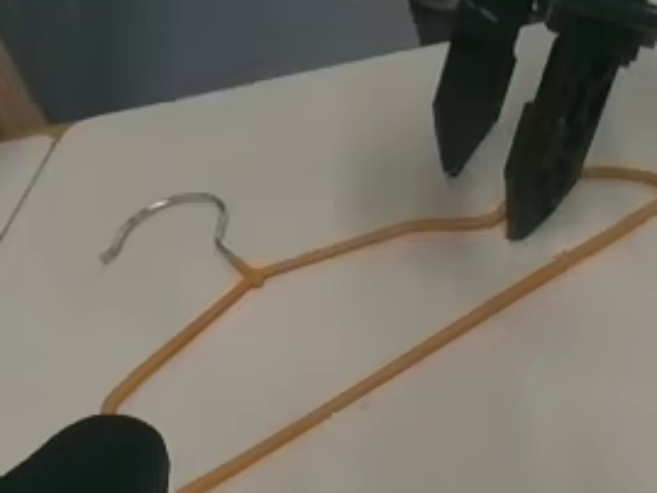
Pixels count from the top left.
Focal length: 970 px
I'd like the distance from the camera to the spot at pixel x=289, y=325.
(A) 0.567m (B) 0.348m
B
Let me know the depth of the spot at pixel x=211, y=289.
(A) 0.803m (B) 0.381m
B
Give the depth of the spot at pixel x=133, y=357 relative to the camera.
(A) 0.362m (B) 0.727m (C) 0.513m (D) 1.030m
A
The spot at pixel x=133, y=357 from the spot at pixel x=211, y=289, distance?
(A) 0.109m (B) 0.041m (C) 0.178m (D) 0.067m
B
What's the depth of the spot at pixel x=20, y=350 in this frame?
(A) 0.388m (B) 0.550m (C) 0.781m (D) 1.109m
A
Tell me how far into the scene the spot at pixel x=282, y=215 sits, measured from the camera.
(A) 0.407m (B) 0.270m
A
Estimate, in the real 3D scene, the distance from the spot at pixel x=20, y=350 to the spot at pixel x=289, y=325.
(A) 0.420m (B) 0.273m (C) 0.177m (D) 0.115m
D
